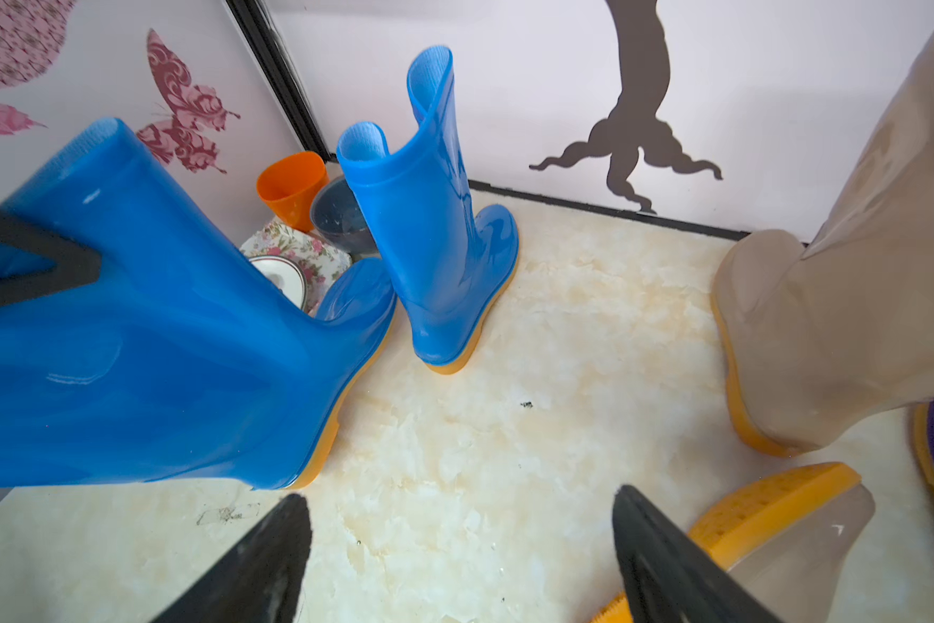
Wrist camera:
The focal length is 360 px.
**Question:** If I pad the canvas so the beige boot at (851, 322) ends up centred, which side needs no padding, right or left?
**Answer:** Left.

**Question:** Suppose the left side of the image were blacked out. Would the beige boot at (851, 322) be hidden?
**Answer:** No.

